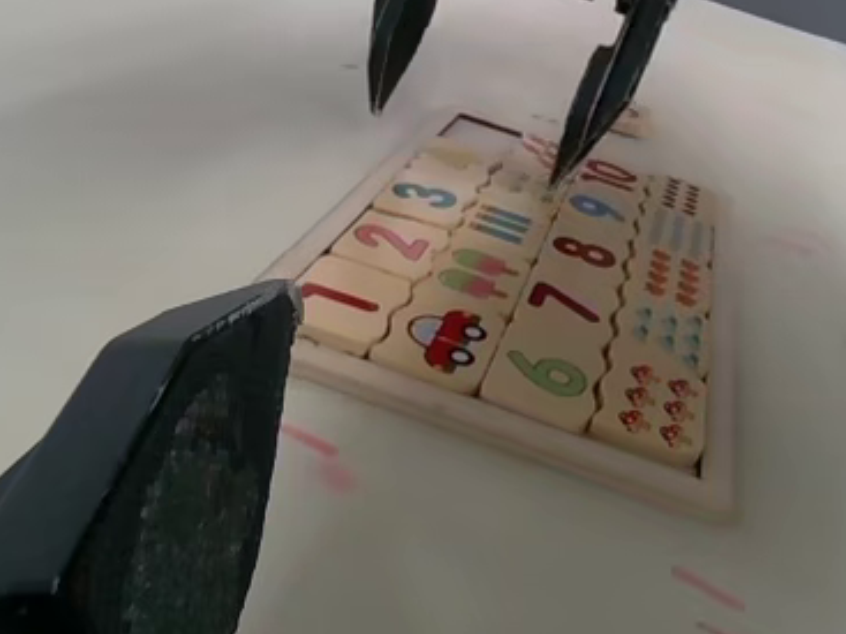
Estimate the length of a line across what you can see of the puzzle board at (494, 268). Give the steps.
True span ~ 12.9 cm
Opposite edges: (333, 211), (730, 353)
Span in the image = sqrt((730 - 333)**2 + (353 - 211)**2) = 422 px
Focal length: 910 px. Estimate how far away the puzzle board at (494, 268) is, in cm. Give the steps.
Depth = focal length * true span / span in the image = 910 * 12.9 / 422 = 27.8 cm
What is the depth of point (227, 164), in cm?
29.5
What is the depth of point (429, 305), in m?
0.249
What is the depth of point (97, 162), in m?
0.272
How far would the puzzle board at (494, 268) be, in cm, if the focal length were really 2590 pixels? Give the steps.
Depth = focal length * true span / span in the image = 2590 * 12.9 / 422 = 79.2 cm
